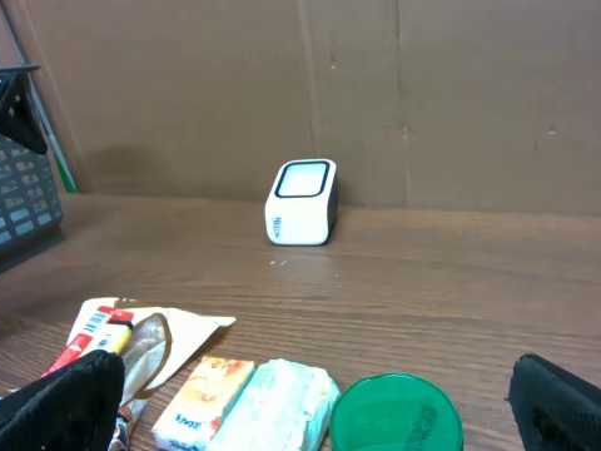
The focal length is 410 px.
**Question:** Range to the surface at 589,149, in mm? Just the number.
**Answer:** 495

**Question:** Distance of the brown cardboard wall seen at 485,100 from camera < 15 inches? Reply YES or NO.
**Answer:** NO

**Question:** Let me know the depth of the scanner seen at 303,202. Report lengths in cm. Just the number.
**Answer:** 55

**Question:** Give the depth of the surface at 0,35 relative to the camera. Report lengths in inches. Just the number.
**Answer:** 36

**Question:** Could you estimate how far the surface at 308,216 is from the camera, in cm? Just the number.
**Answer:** 55

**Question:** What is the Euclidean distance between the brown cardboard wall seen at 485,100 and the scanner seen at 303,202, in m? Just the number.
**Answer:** 0.27

